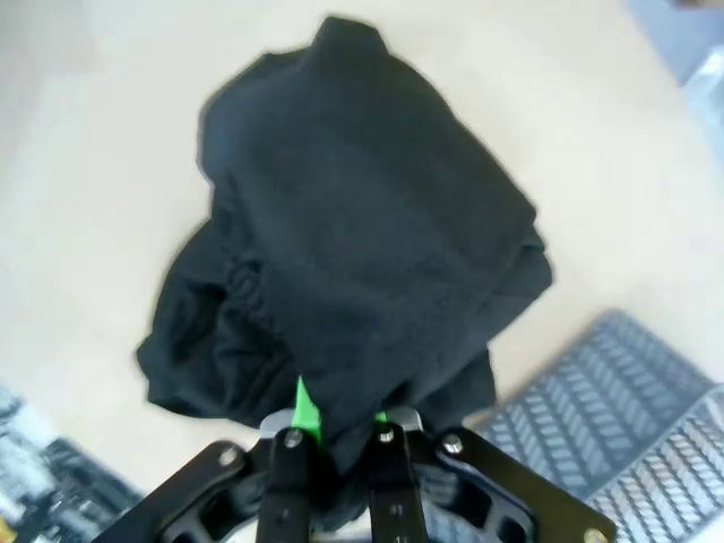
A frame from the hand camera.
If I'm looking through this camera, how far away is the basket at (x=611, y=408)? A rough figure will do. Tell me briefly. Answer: Estimated at 21 cm.
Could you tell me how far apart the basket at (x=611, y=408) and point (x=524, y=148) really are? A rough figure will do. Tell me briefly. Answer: About 17 cm apart.
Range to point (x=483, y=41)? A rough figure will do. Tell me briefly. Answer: About 20 cm from the camera.
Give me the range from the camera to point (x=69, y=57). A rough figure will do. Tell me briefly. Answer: About 20 cm from the camera.
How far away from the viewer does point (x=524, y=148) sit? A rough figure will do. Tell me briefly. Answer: Approximately 23 cm.
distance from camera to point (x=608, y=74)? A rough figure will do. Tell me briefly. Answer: About 20 cm.
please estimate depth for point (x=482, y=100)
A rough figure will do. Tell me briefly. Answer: 22 cm or so.
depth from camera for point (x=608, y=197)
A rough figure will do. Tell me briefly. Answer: It's roughly 24 cm from the lens.
